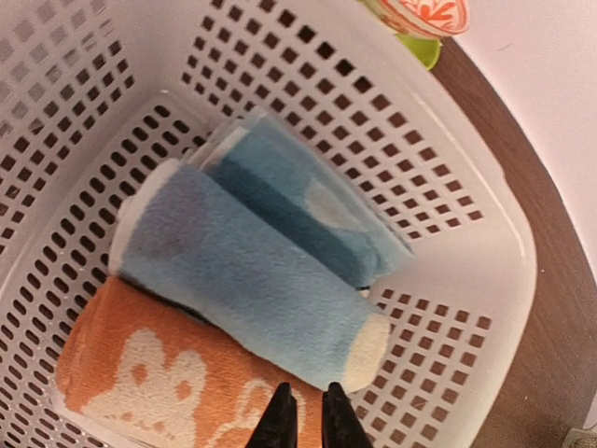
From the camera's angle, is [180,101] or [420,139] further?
[180,101]

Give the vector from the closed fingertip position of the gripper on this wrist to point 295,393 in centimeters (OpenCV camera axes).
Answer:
(-0.6, 2.4, 4.4)

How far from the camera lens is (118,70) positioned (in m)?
0.126

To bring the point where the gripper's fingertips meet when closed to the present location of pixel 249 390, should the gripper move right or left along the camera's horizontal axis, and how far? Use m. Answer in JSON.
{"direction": "left", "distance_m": 0.026}

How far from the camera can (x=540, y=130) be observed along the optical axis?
33.8 cm

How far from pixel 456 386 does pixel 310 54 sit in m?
0.168

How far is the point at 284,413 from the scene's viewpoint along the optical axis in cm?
7.4

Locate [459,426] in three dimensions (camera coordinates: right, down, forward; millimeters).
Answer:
(73, 91, 118)

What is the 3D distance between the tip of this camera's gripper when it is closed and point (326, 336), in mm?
36

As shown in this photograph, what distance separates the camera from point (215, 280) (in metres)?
0.116

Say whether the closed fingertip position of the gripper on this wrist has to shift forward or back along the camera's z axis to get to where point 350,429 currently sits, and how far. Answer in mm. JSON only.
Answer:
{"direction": "back", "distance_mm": 28}

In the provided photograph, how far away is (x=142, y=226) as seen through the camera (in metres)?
0.107

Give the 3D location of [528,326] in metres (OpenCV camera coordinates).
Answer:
(0.277, 0.116, 0.314)

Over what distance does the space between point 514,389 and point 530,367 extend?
0.043 m

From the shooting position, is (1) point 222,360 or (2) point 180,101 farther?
(2) point 180,101

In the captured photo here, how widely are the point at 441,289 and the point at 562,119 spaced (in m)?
0.343

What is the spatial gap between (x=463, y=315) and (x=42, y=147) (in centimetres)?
23.2

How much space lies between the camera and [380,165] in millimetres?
148

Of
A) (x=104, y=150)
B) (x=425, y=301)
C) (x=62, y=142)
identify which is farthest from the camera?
(x=425, y=301)

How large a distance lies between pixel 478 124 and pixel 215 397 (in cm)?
33.3

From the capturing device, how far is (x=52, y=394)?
0.108 meters

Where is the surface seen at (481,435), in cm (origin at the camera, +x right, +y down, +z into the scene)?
(20.6, 23.7, 27.7)

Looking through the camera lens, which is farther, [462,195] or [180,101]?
[180,101]

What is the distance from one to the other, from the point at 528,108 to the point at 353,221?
35.8cm

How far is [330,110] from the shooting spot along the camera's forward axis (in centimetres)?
13.5

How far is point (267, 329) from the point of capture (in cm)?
12.1

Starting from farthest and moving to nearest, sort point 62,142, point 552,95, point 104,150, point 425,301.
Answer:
1. point 552,95
2. point 425,301
3. point 104,150
4. point 62,142
